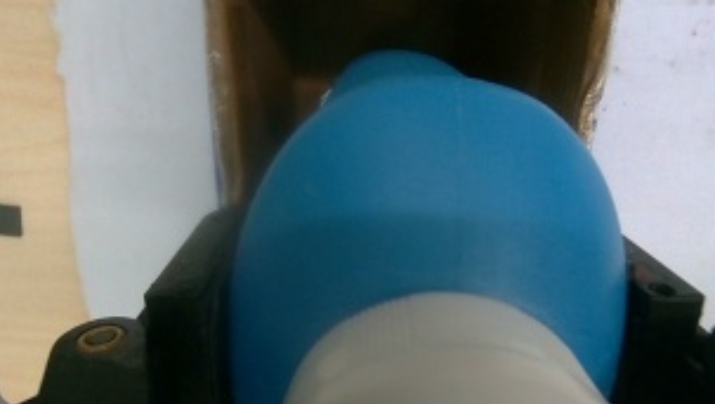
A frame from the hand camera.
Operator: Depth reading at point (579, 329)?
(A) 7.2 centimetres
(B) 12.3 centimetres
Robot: A
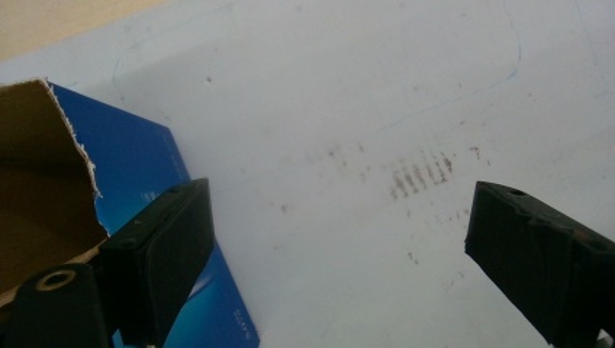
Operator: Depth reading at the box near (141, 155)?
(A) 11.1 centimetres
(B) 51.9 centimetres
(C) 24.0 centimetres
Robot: C
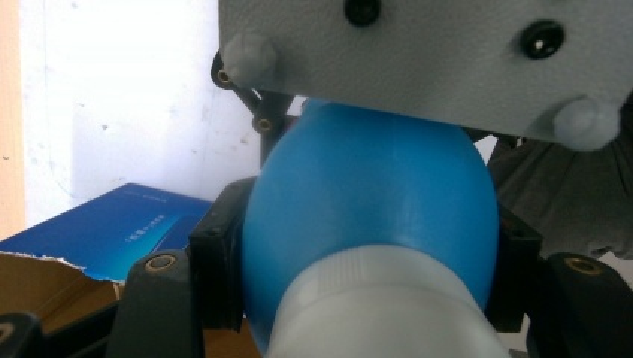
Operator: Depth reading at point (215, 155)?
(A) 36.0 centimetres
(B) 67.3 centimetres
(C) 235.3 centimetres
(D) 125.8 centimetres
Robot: A
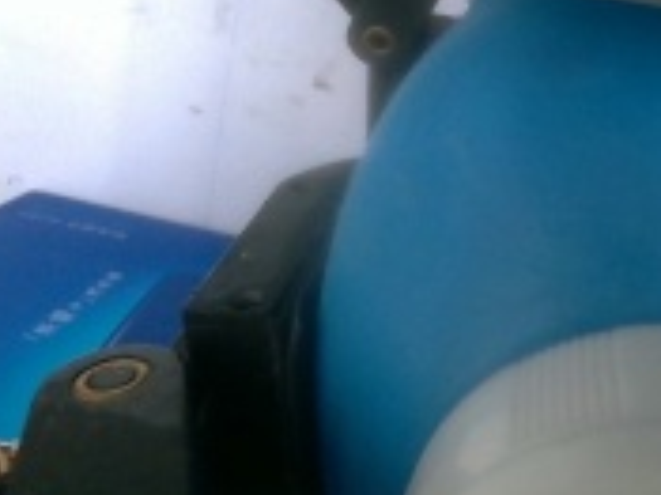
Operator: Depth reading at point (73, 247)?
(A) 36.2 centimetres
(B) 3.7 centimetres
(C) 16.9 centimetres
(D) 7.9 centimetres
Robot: A
